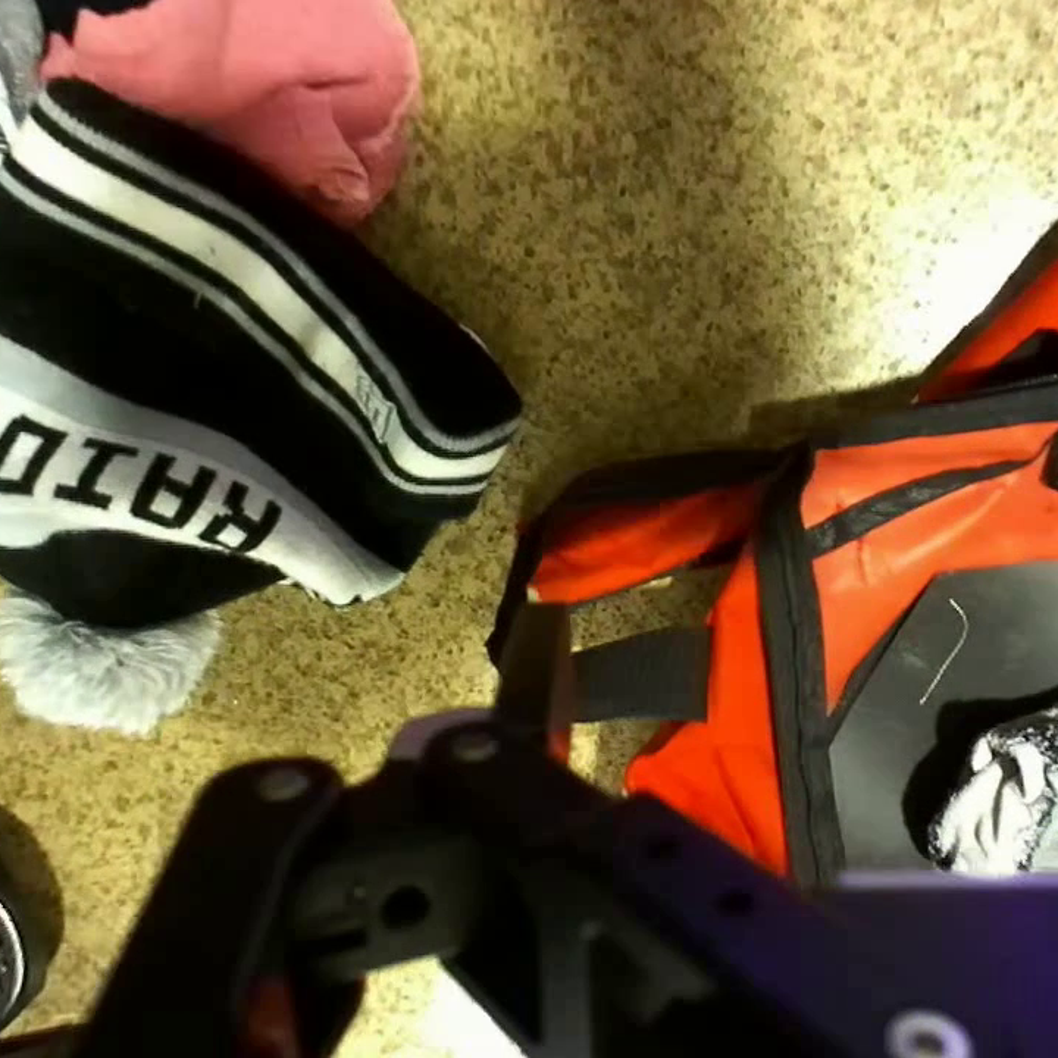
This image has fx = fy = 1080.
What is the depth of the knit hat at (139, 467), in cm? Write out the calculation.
Physical span ≈ 20.4 cm
Edge pixels: (2, 663), (316, 217)
Span in pixels = √((316 - 2)² + (663 - 217)²) = 545 px
Depth = focal length · physical span / span in pixels = 1080 · 20.4 / 545 = 40.4 cm
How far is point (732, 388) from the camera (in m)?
0.444
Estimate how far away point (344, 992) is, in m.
0.112
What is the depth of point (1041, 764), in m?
0.404
